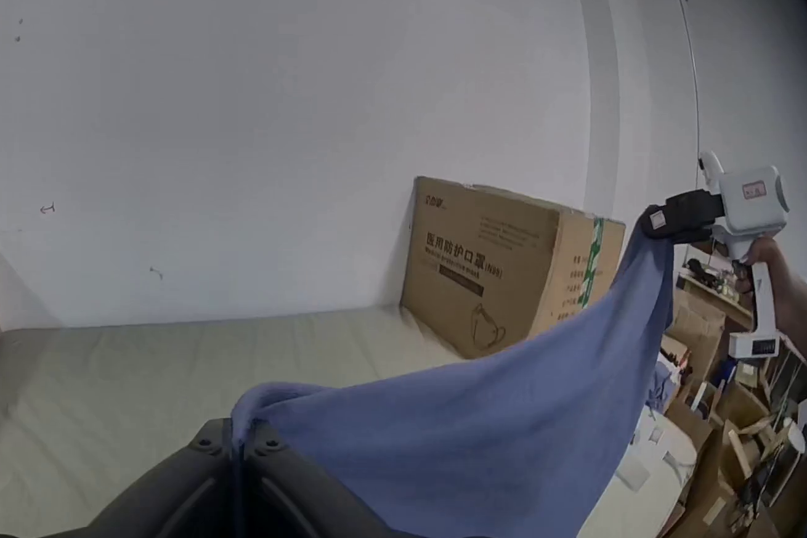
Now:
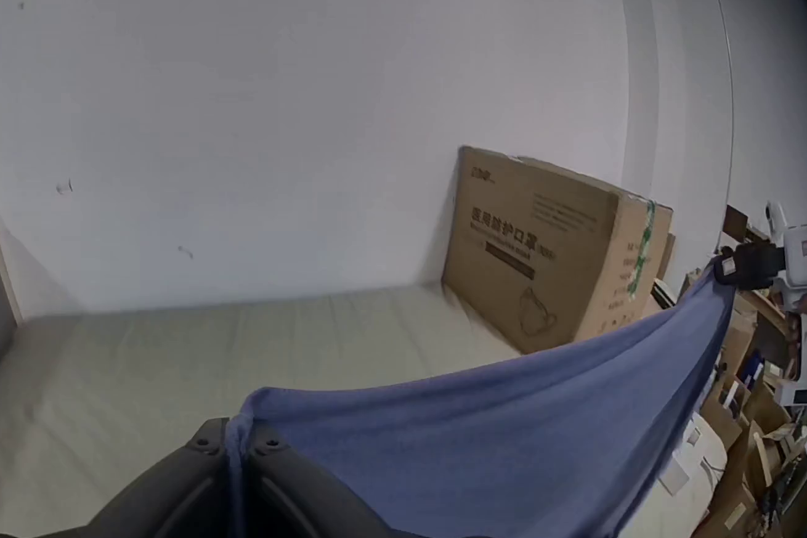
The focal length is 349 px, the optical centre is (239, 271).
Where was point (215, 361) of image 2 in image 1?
[180, 371]
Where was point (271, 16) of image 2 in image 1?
[241, 58]
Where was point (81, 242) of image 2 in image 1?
[60, 260]
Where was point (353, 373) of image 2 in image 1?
[308, 382]
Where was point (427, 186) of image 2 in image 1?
[383, 214]
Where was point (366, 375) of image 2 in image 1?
[320, 384]
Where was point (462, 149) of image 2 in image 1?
[418, 179]
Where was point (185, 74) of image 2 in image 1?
[161, 109]
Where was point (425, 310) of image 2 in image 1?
[382, 329]
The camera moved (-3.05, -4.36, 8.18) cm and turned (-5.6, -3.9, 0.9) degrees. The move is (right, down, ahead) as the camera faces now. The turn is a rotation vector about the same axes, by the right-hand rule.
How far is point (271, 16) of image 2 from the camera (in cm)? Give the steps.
Match in image 1: (241, 58)
Lens distortion: too large to triangulate
Depth ~ 77.3 cm
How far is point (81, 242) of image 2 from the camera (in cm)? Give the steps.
Match in image 1: (60, 260)
Lens distortion: too large to triangulate
Depth ~ 97.3 cm
